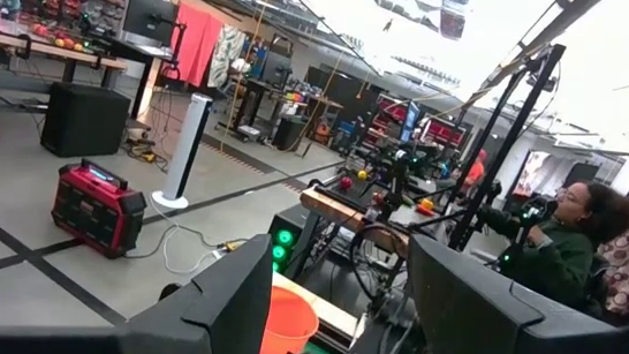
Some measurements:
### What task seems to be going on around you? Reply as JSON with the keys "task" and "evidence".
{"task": "someone seems to be operating or working with equipment at a workstation, though the exact task is unclear", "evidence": "a seated person on the right is holding a dark device beside a cluttered table with cables and a metal frame"}

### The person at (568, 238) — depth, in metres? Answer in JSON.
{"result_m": 1.84}

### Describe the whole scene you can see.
You're looking at a tilted view of a busy workshop or lab with a grey floor marked by dark lines. On the left are a black box-shaped object, a red and black device and a tall white column, while on the right a person in dark green sits by a cluttered workstation with a black frame. Desks, monitors and hanging fabric fill the background, and your dark gripper fingers frame an orange bucket at the bottom.

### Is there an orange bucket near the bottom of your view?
Yes, there is.

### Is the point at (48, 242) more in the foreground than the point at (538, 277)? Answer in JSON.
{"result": false}

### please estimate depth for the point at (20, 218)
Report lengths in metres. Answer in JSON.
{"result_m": 2.17}

